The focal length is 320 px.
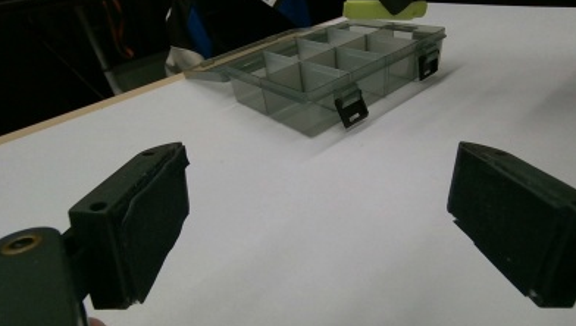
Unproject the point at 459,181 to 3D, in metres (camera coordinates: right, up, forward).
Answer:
(0.049, -0.005, 0.090)

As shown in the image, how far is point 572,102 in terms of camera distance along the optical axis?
257 millimetres

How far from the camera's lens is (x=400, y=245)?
0.167m

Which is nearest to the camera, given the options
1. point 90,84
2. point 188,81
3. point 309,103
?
point 309,103

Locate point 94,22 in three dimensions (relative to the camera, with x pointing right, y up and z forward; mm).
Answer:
(-818, 595, 1357)

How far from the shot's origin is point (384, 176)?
0.214 meters

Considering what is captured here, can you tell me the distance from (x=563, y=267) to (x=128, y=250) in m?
0.090

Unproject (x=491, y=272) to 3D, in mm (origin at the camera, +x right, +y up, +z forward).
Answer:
(96, -52, 148)

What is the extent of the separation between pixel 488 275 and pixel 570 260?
99 mm

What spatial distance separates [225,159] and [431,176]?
0.155 m

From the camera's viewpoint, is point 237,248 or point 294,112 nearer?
point 237,248

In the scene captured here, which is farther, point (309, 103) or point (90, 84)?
point (90, 84)

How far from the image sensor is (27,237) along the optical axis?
65 mm

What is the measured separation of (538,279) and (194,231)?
17.5cm

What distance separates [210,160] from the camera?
0.263 meters

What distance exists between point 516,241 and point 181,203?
0.089 metres

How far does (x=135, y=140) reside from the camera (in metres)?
0.311

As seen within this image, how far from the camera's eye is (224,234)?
0.194 m

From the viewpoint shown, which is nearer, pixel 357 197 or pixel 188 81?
pixel 357 197

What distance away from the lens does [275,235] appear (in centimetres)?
18.7

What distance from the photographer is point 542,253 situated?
0.212 feet

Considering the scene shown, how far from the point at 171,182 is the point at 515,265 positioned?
0.294ft

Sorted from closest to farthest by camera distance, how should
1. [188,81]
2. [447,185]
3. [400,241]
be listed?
[400,241] → [447,185] → [188,81]
